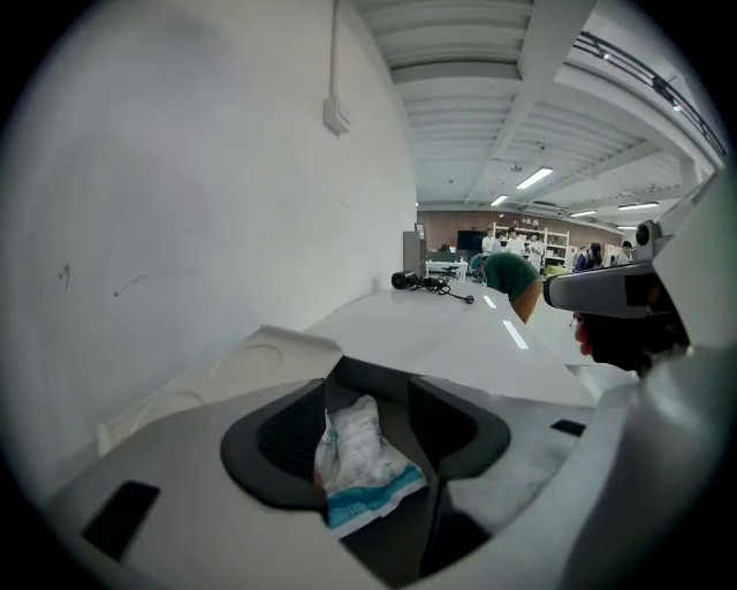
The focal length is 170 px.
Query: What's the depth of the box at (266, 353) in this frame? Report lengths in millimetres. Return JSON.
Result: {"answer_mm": 193}
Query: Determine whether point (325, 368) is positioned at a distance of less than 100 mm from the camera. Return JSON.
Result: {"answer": false}
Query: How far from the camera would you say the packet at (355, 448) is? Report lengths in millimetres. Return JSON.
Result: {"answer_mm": 127}
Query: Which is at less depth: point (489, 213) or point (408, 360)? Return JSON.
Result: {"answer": "point (408, 360)"}
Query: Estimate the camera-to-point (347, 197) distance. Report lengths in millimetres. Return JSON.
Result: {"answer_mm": 514}
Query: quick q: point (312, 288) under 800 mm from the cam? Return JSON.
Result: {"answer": true}
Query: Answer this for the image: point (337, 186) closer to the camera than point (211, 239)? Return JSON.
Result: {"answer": false}
